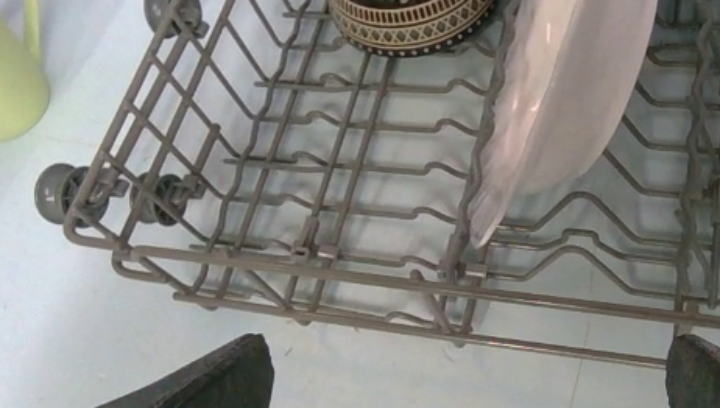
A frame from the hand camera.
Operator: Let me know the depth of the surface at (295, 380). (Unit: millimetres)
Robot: 352
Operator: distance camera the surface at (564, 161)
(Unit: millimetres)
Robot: 261
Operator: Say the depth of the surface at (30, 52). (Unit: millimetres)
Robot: 508
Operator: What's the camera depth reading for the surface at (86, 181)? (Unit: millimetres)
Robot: 329
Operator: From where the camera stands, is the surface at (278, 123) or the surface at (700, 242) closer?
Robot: surface at (700, 242)
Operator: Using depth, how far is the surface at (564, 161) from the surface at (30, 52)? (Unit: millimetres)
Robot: 398
